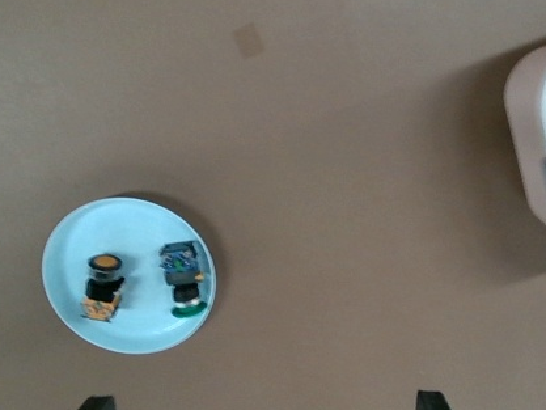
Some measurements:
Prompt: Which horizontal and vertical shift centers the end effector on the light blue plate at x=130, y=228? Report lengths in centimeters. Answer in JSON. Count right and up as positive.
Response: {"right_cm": -17.5, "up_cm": 1.0}

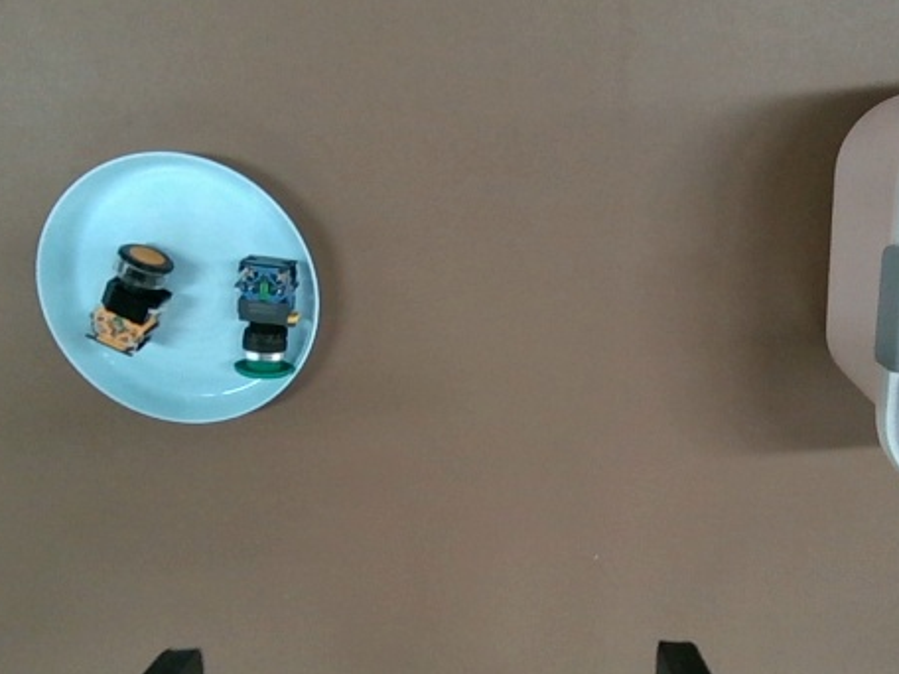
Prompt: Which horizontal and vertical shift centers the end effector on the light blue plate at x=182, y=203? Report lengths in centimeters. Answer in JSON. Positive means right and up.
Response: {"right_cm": -18.7, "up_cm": 14.2}

